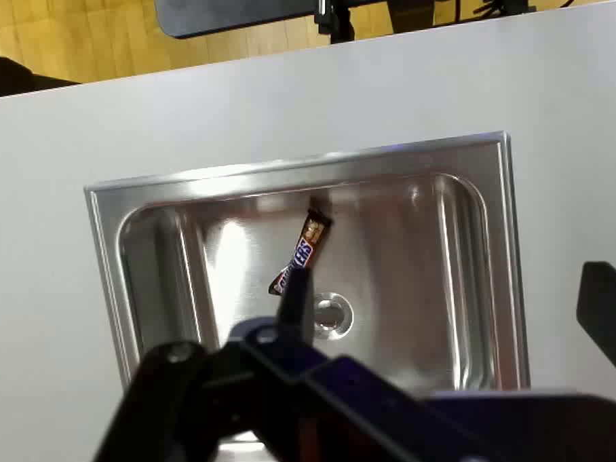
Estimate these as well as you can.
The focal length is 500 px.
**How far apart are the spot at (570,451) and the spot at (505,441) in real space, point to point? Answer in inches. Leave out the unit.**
0.4

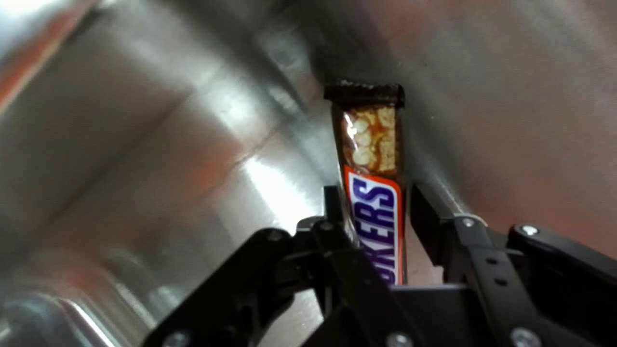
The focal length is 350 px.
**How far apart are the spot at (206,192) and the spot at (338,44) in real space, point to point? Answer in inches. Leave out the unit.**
4.0

